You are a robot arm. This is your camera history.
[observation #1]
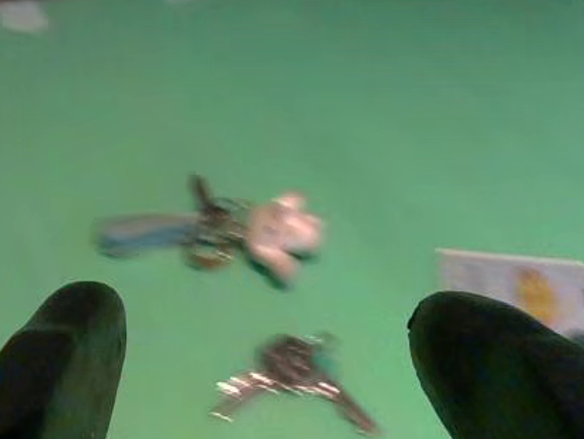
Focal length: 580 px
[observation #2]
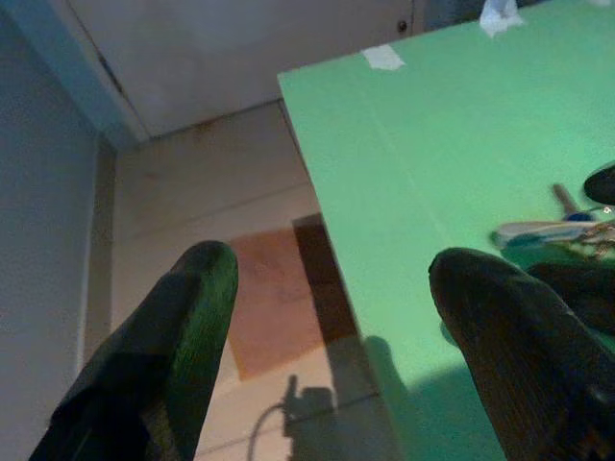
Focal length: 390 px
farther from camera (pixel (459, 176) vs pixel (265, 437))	Pixel (265, 437)
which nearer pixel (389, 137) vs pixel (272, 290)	Pixel (389, 137)
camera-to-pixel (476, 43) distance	472 mm
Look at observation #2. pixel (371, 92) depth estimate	443 mm
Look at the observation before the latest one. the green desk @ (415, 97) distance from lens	443 mm
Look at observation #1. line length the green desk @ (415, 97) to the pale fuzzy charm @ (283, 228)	187 mm
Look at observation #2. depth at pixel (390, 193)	353 mm
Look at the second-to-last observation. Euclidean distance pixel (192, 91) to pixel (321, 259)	168 mm
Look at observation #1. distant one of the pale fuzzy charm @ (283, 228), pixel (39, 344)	The pale fuzzy charm @ (283, 228)
